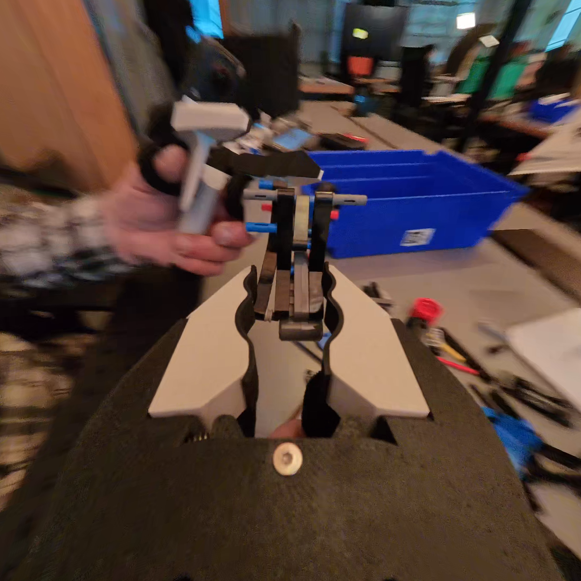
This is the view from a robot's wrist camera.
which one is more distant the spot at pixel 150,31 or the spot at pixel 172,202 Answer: The spot at pixel 150,31
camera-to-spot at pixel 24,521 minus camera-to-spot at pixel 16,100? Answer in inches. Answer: -9.5 in
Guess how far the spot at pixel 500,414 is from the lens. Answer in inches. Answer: 8.1 in
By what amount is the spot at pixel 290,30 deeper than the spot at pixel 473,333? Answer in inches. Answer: 19.3 in
